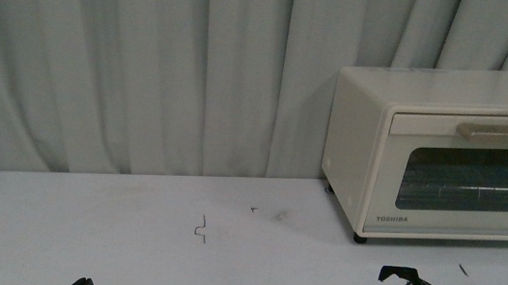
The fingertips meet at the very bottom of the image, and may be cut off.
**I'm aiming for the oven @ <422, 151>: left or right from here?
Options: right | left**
right

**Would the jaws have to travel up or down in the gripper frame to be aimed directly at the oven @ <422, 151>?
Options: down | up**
down

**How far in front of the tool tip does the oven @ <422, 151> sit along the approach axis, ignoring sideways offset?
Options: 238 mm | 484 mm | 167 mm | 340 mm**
340 mm

